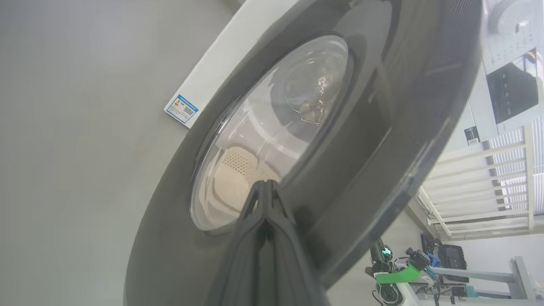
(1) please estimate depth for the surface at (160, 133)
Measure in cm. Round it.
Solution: 68 centimetres
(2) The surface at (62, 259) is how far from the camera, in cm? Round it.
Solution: 43 centimetres
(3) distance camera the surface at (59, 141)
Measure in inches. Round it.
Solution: 20 inches
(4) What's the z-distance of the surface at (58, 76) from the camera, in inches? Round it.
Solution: 22 inches
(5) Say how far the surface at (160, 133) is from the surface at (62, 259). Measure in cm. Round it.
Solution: 41 centimetres
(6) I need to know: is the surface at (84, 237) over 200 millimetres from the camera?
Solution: yes
